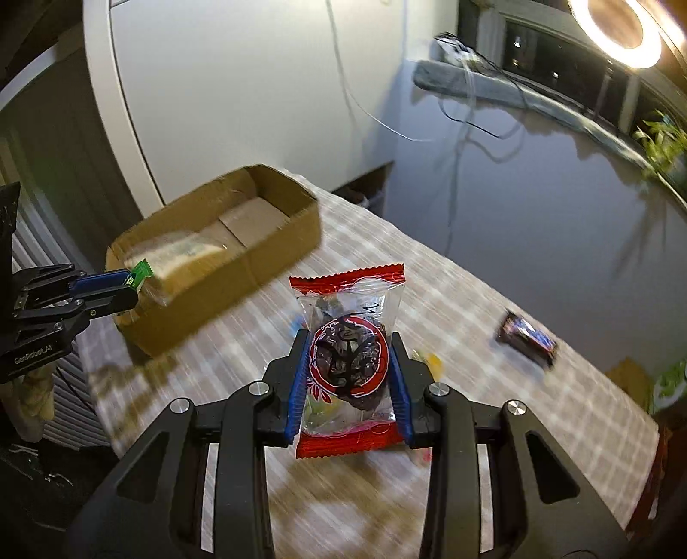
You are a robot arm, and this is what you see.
Tell me how far into the scene the dark bar at column 527, row 338 sits, measured from the camera. (in centimetres)
21.9
Looking at this photo, is point column 349, row 249 farther from the camera than point column 569, row 310? Answer yes or no.
No.
What distance is point column 452, row 419 from the camera at in centimetres?
6.2
depth of point column 180, row 130
(in centimetres)
30.5
